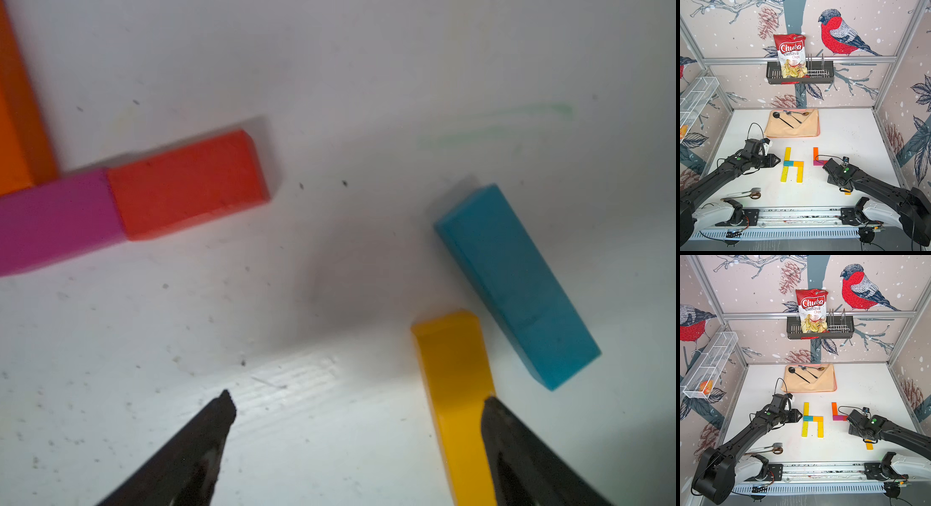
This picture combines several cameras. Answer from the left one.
Given the gripper's current pointing direction, how far ahead of the fingertips is the loose teal block at pixel (514, 285)? Answer: About 44 mm
teleop check: sideways distance from claw to the loose teal block at pixel (514, 285)? Answer: Right by 73 mm
State the lateral offset of the loose amber block at pixel (456, 372) with respect to the gripper tips. Answer: Right by 48 mm
Determine the axial distance between the fingertips and the loose amber block at pixel (456, 372). Answer: About 31 mm
